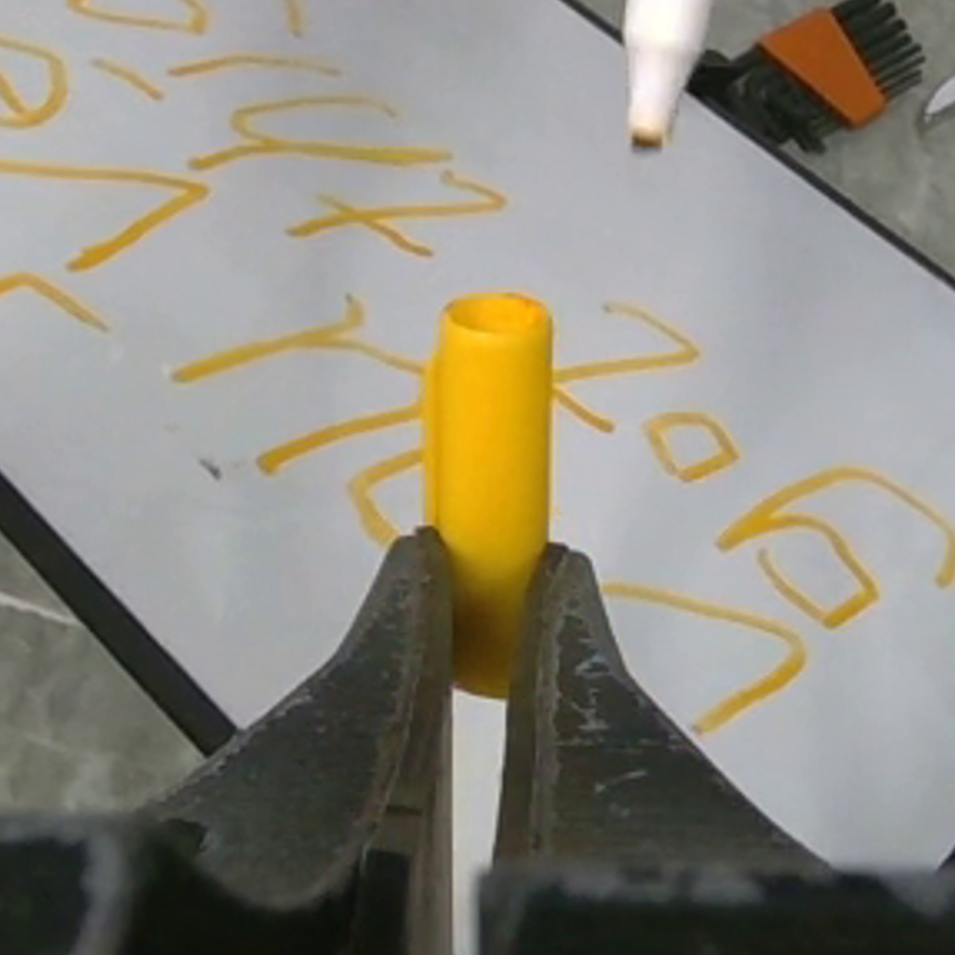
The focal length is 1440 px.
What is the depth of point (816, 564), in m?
0.324
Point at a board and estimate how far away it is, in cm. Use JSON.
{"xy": [118, 98], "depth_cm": 36.1}
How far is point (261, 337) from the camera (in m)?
0.313
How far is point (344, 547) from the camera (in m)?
0.277
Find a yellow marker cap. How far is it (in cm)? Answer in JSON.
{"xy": [487, 374], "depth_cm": 13.4}
